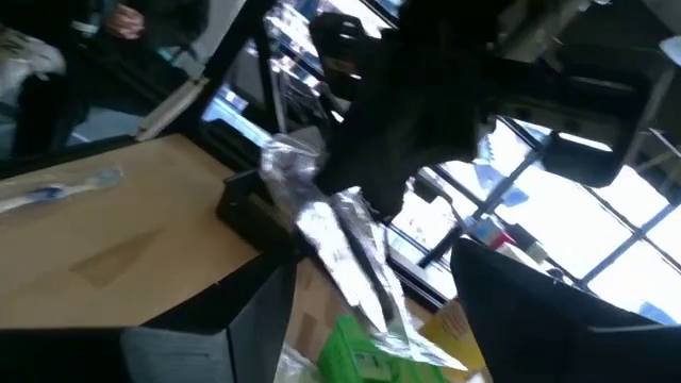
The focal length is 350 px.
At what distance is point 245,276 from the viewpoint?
0.077 metres

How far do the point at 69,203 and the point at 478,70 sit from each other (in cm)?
37.6

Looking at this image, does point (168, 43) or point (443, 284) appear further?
point (168, 43)

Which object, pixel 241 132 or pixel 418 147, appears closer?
pixel 418 147

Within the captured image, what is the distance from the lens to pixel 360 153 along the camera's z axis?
156mm

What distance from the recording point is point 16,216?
28.5 centimetres

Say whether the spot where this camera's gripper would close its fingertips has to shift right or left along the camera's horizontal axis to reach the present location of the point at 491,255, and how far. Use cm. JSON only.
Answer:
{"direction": "right", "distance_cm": 2.7}

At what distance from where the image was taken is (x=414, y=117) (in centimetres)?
16.1

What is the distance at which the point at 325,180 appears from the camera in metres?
0.155

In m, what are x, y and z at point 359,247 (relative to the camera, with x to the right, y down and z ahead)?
(0.005, 0.025, 0.157)

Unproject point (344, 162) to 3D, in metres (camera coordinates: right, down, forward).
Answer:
(-0.002, -0.014, 0.155)

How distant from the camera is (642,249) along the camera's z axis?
11.338 ft

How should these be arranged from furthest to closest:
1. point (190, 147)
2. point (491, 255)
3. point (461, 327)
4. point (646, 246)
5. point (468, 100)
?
1. point (646, 246)
2. point (190, 147)
3. point (461, 327)
4. point (468, 100)
5. point (491, 255)

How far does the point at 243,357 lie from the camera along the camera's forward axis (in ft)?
0.210

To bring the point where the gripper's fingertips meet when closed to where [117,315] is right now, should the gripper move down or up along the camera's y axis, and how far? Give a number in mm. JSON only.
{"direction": "down", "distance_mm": 80}

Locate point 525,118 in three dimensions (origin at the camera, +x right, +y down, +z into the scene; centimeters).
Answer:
(7.7, -3.2, 15.0)

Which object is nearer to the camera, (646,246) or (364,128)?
(364,128)

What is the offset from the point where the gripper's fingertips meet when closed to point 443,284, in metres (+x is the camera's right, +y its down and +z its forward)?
(0.206, 0.190, 0.678)

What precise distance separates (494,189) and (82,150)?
12.176 ft

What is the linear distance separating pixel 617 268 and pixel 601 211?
629mm

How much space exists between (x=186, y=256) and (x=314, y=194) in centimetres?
28.2

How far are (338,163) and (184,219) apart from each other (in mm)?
336

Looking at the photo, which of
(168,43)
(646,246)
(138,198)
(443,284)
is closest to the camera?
(138,198)

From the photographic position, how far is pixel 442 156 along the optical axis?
176 mm

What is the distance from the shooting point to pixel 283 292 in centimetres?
8.8

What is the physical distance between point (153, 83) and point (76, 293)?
46.9cm

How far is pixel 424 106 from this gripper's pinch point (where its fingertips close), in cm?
8.1
